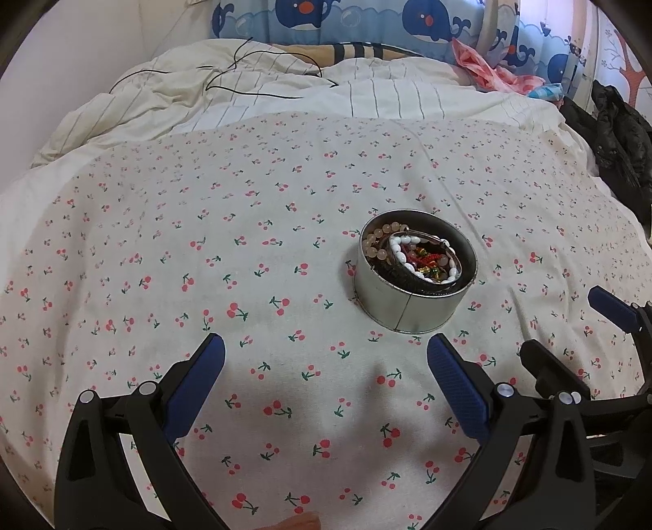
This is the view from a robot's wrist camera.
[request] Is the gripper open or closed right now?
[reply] It's open.
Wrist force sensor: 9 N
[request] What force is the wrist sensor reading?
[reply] 9 N
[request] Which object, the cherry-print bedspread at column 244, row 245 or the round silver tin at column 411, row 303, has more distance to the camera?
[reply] cherry-print bedspread
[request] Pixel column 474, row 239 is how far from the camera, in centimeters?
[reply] 23.6
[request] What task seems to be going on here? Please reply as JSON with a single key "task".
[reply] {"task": "handling a round container of beaded jewellery on a bed"}
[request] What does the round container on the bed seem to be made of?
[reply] It seems to be made of shiny silver metal.
